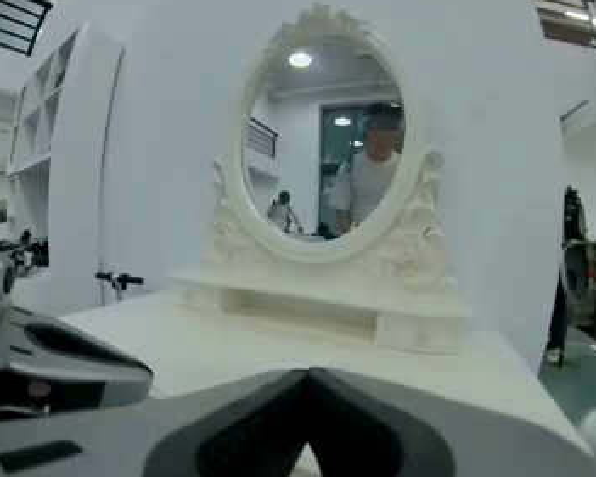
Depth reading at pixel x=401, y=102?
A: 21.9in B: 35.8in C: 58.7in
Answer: A
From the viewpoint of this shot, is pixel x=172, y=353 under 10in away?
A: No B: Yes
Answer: A
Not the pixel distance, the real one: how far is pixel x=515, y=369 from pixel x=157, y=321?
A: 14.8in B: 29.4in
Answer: B
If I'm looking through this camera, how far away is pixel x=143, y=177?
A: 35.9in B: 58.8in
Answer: A
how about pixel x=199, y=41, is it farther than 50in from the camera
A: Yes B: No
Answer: B
